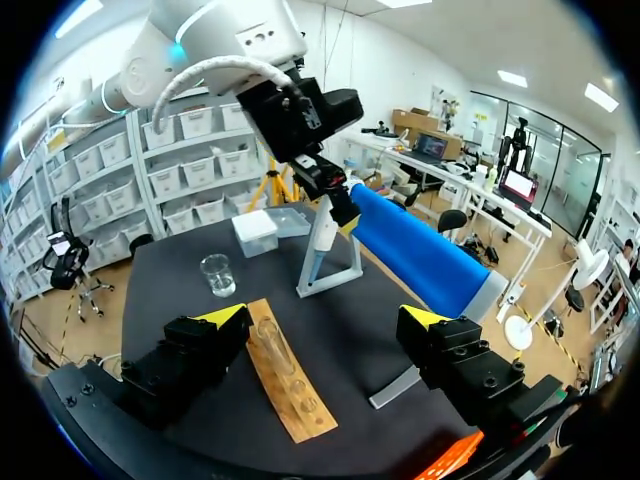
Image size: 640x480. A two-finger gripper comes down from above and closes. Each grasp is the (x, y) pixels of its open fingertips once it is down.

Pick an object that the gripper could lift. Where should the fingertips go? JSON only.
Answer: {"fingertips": [[202, 281], [235, 268]]}

